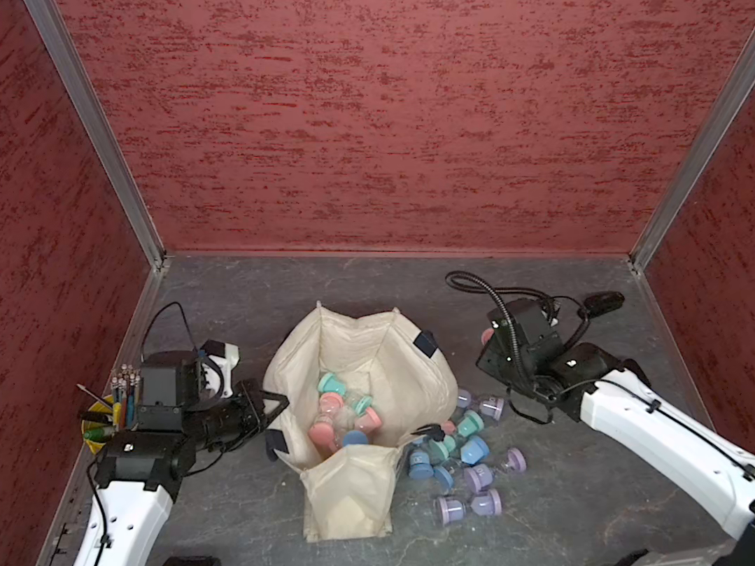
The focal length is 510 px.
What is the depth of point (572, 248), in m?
1.27
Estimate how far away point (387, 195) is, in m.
1.12
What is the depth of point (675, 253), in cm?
114.4
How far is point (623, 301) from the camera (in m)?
1.13
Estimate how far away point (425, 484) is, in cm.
88.3
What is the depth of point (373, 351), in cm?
93.7
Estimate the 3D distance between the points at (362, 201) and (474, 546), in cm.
72.2
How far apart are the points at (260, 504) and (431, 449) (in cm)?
31.1
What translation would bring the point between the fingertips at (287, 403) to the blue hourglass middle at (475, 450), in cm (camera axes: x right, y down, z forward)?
30.8, 11.0, 13.5
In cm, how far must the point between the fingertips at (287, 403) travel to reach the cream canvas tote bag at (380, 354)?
25.5
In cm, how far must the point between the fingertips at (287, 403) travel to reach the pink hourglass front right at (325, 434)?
14.2
